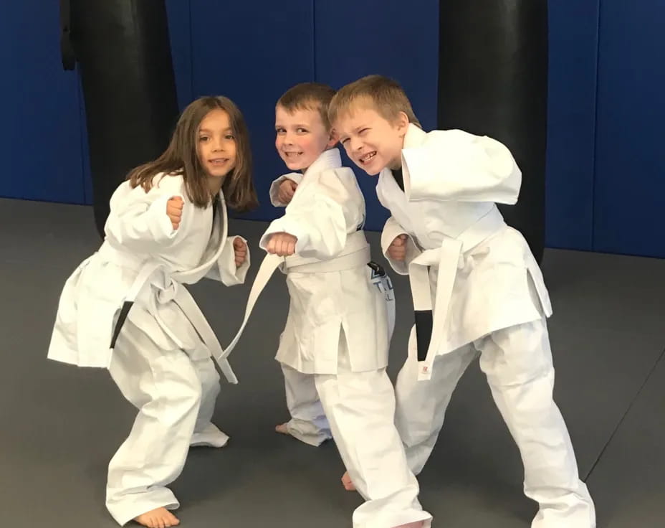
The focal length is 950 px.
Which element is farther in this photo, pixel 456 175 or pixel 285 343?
pixel 285 343

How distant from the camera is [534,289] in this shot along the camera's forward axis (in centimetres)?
226

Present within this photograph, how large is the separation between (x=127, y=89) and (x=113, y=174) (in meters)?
0.41

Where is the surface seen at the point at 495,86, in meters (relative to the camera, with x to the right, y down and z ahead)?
(0.65, -0.71, 3.78)

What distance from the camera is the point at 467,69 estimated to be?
3.81 meters

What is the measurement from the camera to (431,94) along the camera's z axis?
4.98 meters

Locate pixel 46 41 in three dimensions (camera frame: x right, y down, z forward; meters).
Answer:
(-1.79, -1.39, 5.94)

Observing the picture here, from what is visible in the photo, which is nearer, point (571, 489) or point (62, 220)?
point (571, 489)

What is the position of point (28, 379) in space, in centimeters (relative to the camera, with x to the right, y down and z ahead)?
(-107, 41, 333)

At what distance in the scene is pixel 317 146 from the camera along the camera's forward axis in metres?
2.50

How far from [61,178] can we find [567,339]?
3793mm

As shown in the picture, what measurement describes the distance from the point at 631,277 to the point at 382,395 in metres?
2.38

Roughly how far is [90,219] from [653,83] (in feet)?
10.8

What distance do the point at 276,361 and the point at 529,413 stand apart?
1.44m

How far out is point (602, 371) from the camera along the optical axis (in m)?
3.29

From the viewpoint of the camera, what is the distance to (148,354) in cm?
245

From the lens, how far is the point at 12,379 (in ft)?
10.9

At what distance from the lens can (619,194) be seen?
4.71 meters

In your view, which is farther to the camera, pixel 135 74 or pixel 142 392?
pixel 135 74

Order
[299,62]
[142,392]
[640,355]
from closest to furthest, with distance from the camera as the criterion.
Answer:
[142,392], [640,355], [299,62]

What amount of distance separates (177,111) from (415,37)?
1.29 metres

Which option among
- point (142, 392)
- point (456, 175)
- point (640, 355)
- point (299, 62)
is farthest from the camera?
point (299, 62)

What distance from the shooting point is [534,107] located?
12.7ft
